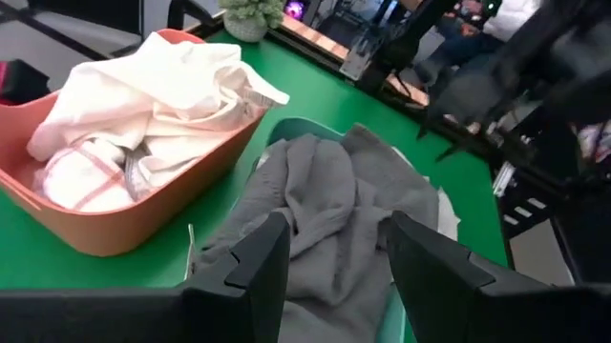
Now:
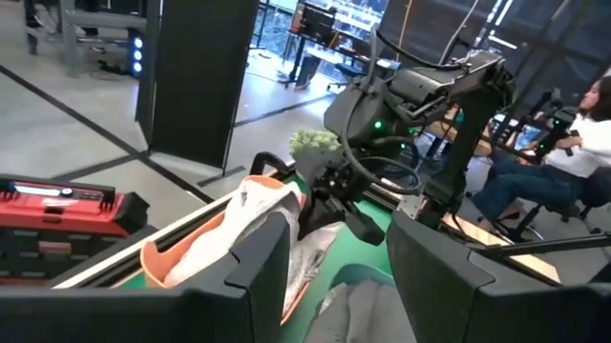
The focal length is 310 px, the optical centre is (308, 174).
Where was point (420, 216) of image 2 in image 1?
[364, 77]
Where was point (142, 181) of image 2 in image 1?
[33, 48]
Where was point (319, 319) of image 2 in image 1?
[256, 174]
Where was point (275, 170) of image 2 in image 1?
[198, 22]
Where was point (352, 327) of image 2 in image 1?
[291, 179]
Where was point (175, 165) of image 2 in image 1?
[76, 29]
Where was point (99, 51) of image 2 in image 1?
out of view
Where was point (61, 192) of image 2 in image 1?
out of view
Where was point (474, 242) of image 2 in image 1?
[413, 103]
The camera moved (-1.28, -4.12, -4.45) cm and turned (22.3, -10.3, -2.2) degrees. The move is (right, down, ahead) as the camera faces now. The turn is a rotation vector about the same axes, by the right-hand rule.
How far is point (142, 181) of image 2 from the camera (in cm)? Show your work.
In image 1: (33, 48)
Lens distortion: small
With the camera's turn undone = (33, 48) rotated by (-22.3, 10.3, 2.2) degrees = (137, 175)
Disparity in y = 175 - 181 = -6 px, too small to triangulate
Depth: about 196.8 cm
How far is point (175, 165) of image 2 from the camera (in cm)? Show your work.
In image 1: (76, 29)
Lens distortion: small
With the camera's turn undone = (76, 29) rotated by (-22.3, 10.3, 2.2) degrees = (172, 160)
Disparity in y = 160 - 165 = -5 px, too small to triangulate
Depth: about 222.5 cm
